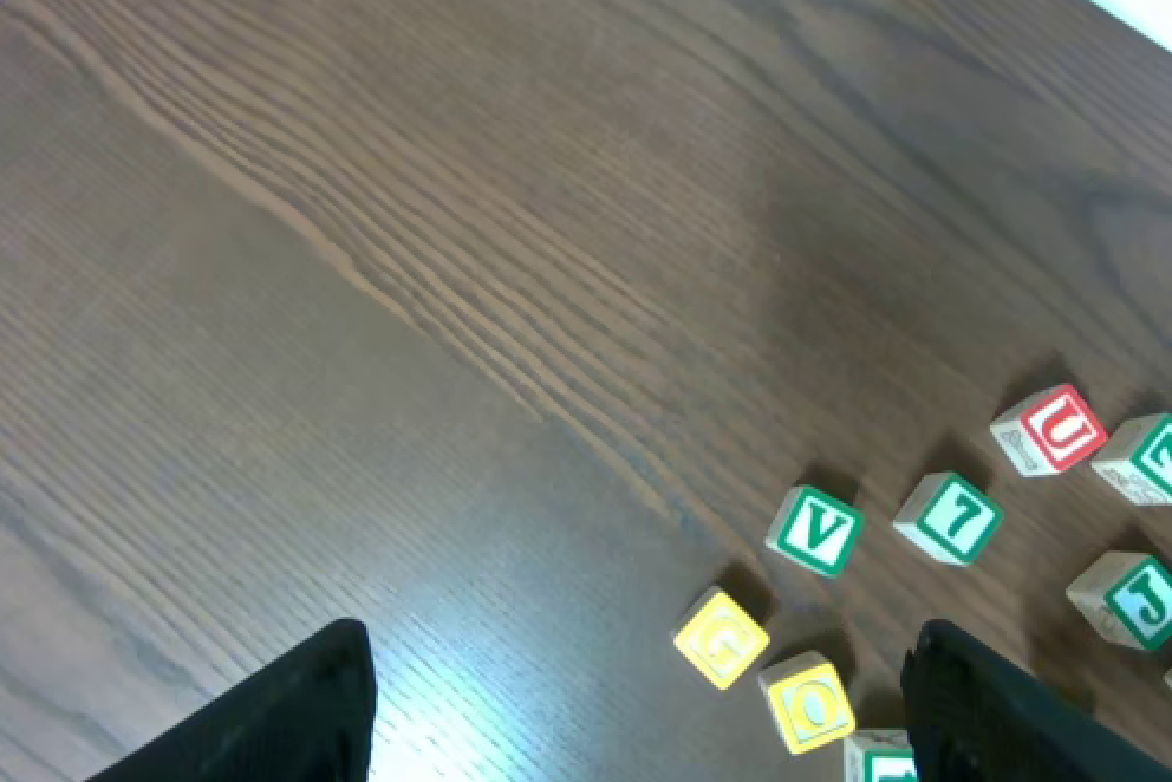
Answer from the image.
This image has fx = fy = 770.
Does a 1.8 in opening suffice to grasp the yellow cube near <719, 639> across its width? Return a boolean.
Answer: True
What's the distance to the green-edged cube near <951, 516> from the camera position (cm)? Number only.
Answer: 33.1
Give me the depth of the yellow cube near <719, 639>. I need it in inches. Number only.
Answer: 12.7
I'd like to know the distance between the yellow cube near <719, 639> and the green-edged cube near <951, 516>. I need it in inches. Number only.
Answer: 4.5
